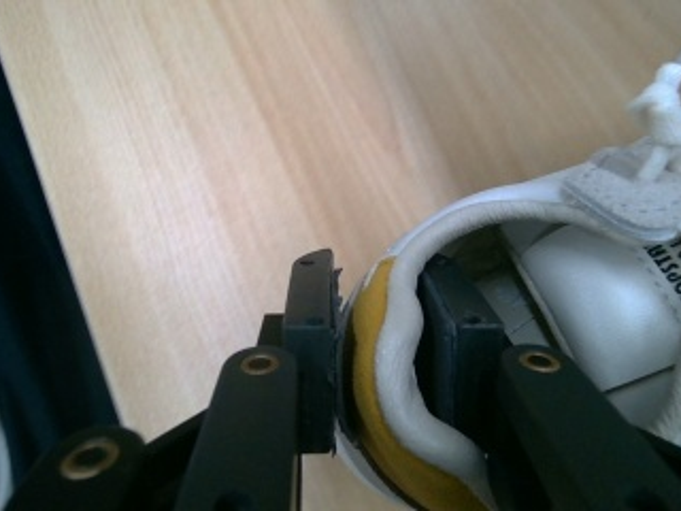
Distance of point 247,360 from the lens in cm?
7.2 centimeters
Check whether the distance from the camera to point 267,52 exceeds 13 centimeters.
yes
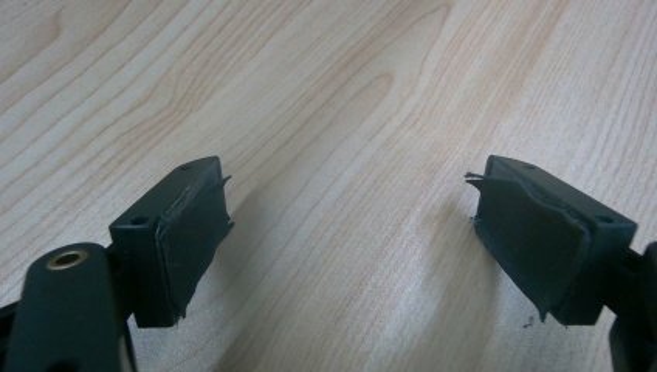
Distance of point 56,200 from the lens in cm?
11.0 centimeters
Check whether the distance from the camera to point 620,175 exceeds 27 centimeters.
no
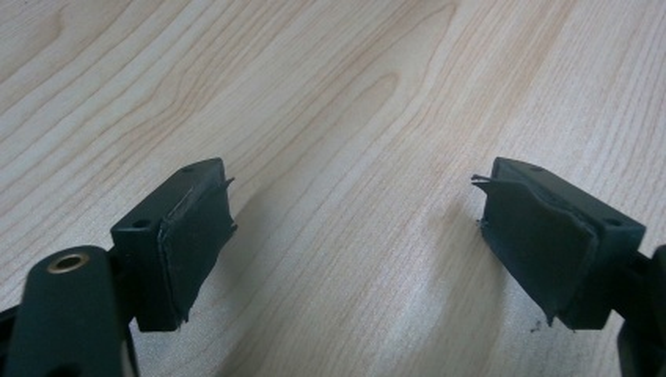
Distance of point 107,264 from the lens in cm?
6.1 centimeters
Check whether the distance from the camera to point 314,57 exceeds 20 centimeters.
no
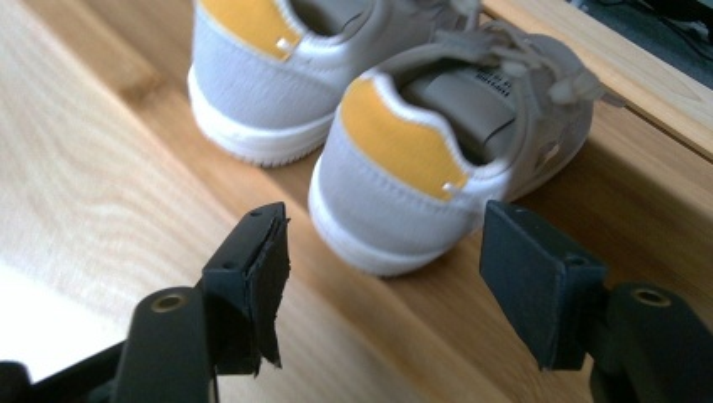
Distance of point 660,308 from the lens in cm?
6.1 centimeters
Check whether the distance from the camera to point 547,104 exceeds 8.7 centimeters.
yes
